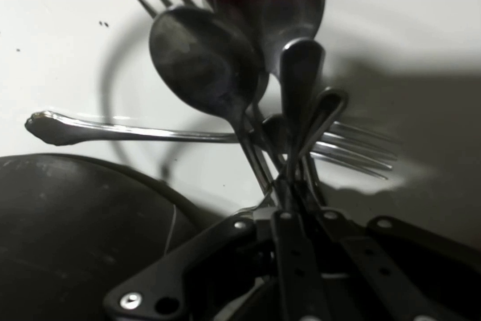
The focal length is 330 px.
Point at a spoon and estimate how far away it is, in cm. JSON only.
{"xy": [207, 63], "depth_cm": 13.1}
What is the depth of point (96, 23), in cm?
13.6
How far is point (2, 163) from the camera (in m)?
0.160
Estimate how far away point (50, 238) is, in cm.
12.9
